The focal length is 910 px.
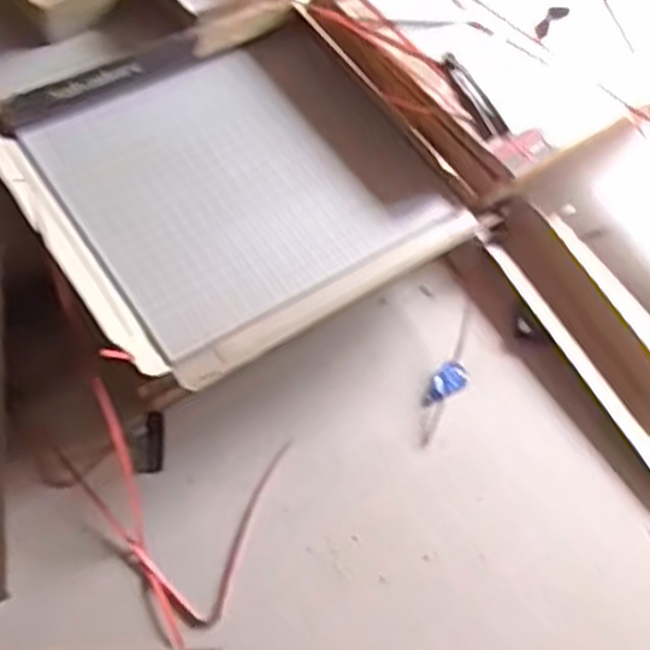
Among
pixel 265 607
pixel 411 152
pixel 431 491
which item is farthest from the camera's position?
pixel 411 152

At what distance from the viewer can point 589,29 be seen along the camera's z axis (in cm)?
180.4

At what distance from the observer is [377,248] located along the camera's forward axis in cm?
149.7

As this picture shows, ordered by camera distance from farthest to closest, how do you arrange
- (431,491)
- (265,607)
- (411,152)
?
1. (411,152)
2. (431,491)
3. (265,607)

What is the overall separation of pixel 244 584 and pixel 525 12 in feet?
4.25

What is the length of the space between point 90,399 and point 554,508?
757mm

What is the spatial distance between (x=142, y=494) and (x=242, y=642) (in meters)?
0.27

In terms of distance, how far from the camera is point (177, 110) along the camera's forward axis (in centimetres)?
160.8

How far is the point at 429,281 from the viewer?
1.57 meters

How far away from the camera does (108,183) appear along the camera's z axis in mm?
1570

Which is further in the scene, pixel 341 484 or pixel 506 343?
pixel 506 343

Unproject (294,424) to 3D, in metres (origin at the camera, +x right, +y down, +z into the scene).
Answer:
(-0.048, 0.157, 1.460)

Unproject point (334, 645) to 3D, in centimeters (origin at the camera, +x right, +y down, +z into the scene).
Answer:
(1.4, 45.2, 131.3)

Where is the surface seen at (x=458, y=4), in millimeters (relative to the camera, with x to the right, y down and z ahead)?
(284, -685, 1896)

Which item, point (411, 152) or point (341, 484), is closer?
point (341, 484)

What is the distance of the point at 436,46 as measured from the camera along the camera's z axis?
5.608ft

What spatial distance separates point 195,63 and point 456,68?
494mm

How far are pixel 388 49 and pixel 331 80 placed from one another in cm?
12.9

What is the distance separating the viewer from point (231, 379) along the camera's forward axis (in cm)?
145.2

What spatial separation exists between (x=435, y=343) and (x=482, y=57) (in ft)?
1.98

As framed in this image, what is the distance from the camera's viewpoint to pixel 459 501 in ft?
4.79

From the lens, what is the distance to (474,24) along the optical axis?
5.711 ft
